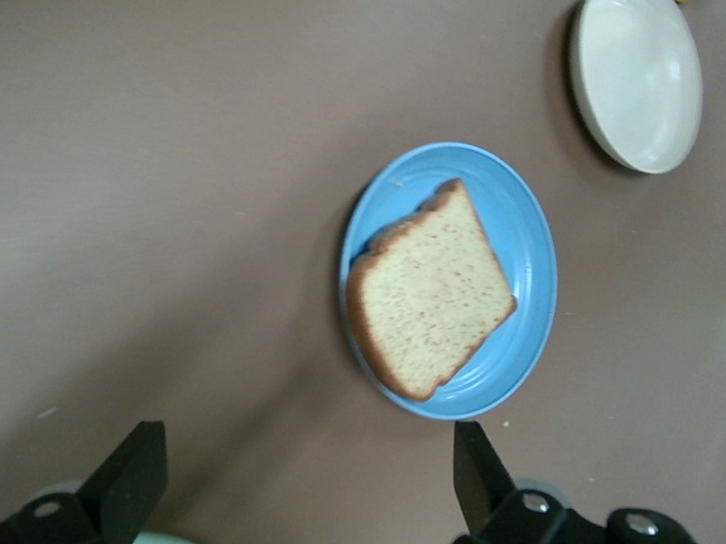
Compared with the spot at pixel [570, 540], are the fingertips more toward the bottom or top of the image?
top
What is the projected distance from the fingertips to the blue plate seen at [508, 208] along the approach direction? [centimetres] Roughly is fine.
roughly 23 centimetres
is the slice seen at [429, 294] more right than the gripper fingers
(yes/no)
yes
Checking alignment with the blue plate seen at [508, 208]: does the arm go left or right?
right
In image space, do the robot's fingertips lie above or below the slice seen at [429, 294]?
below
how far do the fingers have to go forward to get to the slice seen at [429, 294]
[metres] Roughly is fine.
roughly 0.17 metres
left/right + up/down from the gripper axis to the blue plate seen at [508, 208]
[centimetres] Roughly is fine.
right by 14 centimetres, up by 7 centimetres
